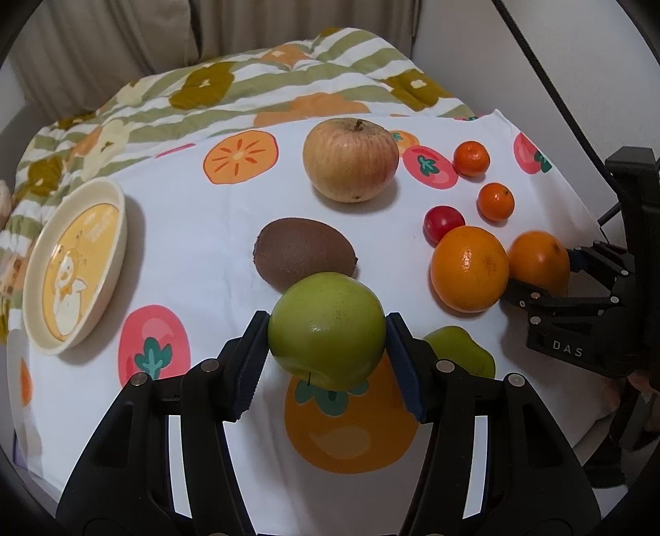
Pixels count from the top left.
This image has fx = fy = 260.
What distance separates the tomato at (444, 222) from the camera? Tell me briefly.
Around 0.173 m.
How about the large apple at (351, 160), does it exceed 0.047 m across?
yes
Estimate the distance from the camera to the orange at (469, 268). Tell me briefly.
About 0.134 m.
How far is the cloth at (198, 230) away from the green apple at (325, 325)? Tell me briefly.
Around 0.155 m.
